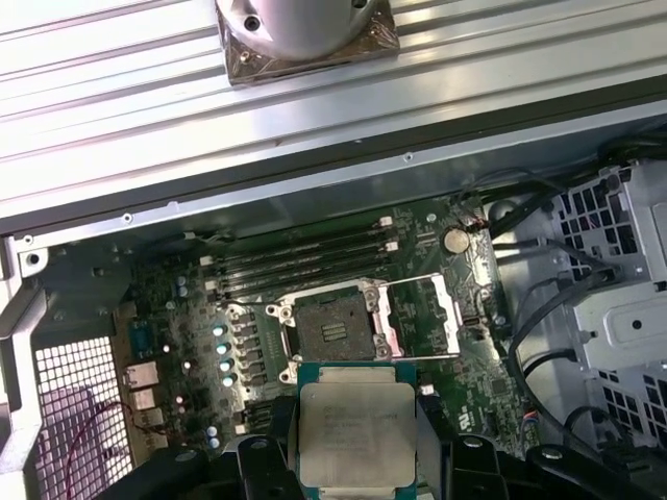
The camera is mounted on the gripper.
> I'm checking: the cpu cover seen at (423, 311) further than 60 cm from the camera? True or false?
false
> which one closer to camera, point (482, 200) or point (590, 200)? Use a full sentence.
Comparing how far point (482, 200) and point (590, 200) are from the camera, the nearer is point (590, 200).
> Can you tell if point (345, 420) is closer to the camera than point (202, 338)? True or false?
true
> How far back from the lens is the motherboard seen at (171, 344)? Use a full sentence.
The estimated depth of the motherboard seen at (171, 344) from the camera is 34.0 cm.
> Point (498, 100) closer than 20 cm to the lens? True or false?
false
> Tell me the distance from the camera to point (631, 44). Use a full sentence.
Point (631, 44) lies at roughly 36.7 cm from the camera.
